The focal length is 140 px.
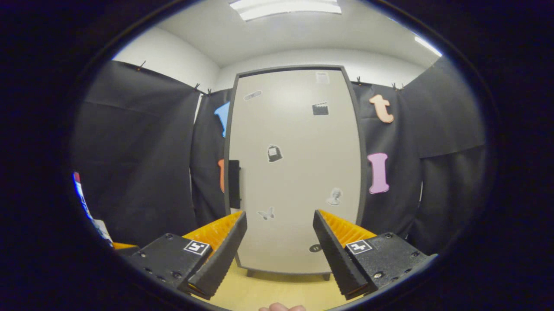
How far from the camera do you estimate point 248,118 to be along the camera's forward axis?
0.392 meters

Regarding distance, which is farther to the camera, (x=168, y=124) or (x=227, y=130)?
(x=168, y=124)

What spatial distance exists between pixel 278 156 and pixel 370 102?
99.4cm

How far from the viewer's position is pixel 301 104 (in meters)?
0.364

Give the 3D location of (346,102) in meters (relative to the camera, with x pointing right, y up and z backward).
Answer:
(0.194, 0.182, -0.337)

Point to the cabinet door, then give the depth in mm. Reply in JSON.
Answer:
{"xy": [294, 172], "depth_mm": 350}

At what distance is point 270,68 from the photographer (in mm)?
408

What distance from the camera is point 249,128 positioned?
38.7 centimetres

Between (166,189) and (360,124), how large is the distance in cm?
115.1

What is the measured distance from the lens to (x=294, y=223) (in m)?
0.341

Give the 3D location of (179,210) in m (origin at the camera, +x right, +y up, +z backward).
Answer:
(-0.752, -0.450, -0.795)

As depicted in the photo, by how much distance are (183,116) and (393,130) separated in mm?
1650

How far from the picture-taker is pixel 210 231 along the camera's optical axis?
0.095 metres

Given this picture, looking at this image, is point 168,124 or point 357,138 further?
point 168,124

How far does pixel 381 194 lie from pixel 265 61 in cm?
203.4

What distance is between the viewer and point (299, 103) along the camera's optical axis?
0.365m

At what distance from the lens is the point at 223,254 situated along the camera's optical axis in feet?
0.237

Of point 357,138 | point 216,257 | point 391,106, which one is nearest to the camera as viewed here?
point 216,257
